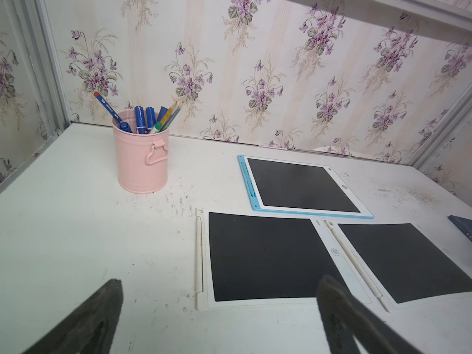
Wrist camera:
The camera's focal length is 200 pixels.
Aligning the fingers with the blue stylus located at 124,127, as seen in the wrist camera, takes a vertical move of 1.1cm up.
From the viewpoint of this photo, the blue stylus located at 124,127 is 30.4cm away.
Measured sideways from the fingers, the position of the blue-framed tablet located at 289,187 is 16.3cm right.
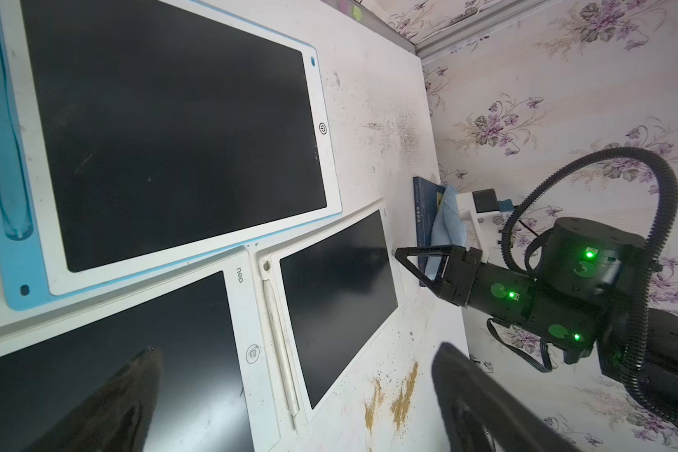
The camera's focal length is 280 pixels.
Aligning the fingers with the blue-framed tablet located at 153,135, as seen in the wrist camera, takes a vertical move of 3.9cm up.
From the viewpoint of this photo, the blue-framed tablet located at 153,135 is 19.2cm away.
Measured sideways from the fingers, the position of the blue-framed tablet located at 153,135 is 10.0cm left.
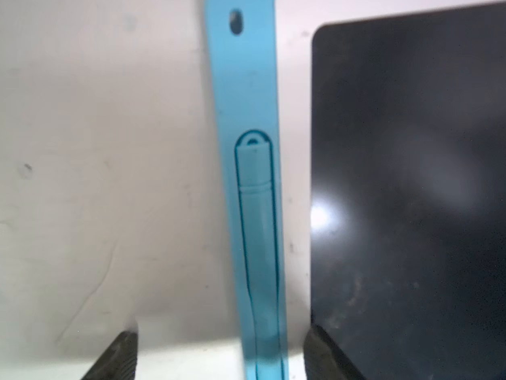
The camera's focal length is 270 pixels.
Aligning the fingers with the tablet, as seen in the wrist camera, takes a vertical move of 7.7cm up.
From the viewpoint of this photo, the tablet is 6.4cm away.
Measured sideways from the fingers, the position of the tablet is 4.5cm right.
